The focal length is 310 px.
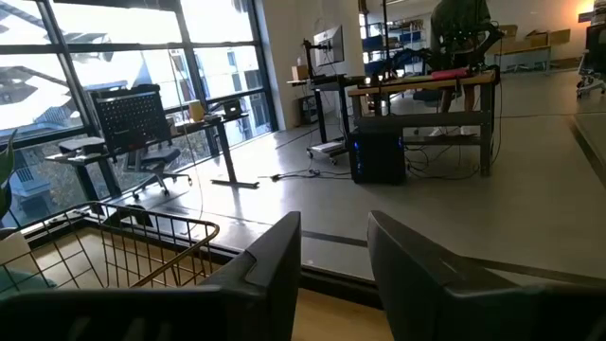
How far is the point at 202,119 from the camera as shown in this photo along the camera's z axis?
291.6 centimetres

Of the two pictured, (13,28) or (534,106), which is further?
(534,106)

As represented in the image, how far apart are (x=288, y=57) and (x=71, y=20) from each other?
277.9 centimetres

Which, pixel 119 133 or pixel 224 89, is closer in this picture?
pixel 119 133

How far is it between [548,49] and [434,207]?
3706mm

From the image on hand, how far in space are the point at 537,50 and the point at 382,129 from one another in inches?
127.73

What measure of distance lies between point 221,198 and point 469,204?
6.543 ft

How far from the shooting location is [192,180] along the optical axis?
10.977 feet

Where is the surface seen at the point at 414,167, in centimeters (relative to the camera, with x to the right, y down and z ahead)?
(97.3, -4.3, 278.8)

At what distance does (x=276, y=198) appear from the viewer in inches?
103.29

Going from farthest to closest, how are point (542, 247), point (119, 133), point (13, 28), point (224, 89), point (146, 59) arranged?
point (224, 89) > point (146, 59) > point (13, 28) > point (119, 133) > point (542, 247)

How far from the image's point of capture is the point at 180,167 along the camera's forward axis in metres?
3.763

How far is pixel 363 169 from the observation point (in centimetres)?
289.2

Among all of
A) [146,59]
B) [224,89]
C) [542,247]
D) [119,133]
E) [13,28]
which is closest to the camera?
[542,247]

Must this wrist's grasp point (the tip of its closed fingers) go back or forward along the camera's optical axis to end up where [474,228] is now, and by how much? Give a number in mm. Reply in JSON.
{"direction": "forward", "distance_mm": 1632}

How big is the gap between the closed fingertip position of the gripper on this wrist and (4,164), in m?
0.681

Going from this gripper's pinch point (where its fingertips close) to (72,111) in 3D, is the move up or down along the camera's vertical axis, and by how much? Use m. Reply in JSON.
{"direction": "up", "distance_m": 0.599}

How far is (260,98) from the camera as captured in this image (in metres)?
4.839

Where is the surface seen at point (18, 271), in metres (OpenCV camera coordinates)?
(-0.452, 0.156, 0.476)

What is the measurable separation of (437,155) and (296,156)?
1.570 m

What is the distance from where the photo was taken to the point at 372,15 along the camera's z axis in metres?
4.390

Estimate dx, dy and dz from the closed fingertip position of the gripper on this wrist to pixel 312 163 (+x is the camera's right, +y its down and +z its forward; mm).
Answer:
(54, -112, 3290)

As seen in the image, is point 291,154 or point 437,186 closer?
point 437,186

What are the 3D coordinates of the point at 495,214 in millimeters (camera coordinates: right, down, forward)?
(1144, 259, 1851)

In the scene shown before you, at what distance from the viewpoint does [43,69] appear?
2.737m

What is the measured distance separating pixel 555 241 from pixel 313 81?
2467 millimetres

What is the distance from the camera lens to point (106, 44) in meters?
3.137
